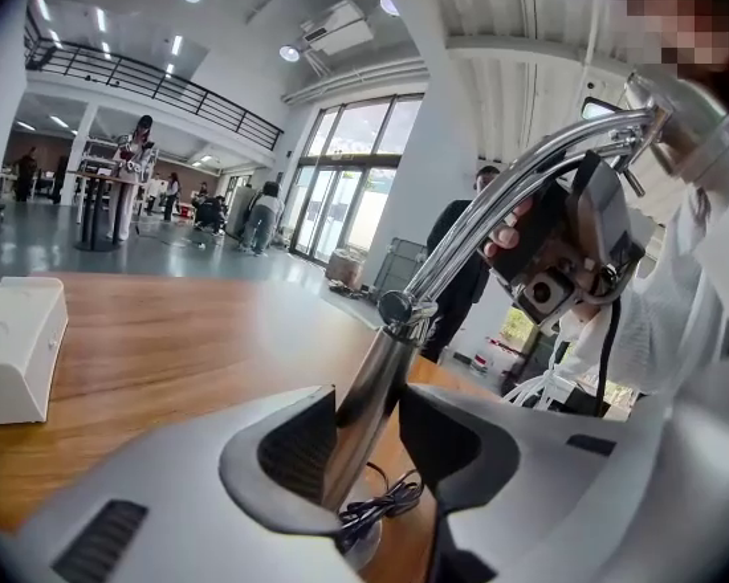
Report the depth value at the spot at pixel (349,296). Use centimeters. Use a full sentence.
The spot at pixel (349,296) sits 310 centimeters from the camera.

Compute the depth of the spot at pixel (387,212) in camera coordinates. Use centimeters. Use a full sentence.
Looking through the camera, the spot at pixel (387,212) is about 343 centimeters away.

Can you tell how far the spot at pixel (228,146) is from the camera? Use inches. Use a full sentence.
In camera coordinates, the spot at pixel (228,146) has a depth of 167 inches.

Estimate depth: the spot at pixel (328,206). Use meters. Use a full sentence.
In this image, the depth of the spot at pixel (328,206) is roughly 4.65 meters.

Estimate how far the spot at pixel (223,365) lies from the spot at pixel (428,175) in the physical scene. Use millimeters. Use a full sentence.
The distance of the spot at pixel (428,175) from the spot at pixel (223,365) is about 3677 millimeters.

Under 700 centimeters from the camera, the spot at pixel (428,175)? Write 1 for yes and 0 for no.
1

